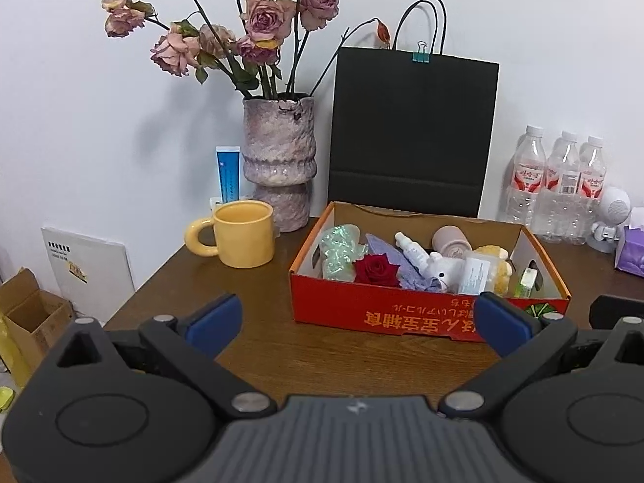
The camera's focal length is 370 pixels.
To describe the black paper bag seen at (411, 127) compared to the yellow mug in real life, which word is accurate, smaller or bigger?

bigger

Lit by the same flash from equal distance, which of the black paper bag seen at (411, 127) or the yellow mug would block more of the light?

the black paper bag

